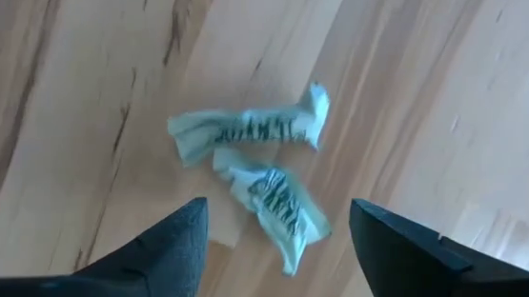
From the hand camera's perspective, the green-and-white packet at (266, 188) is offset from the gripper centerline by 0.003 m up.
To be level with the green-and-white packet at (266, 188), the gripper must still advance 0.010 m.
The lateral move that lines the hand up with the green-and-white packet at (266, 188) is 0.006 m left.
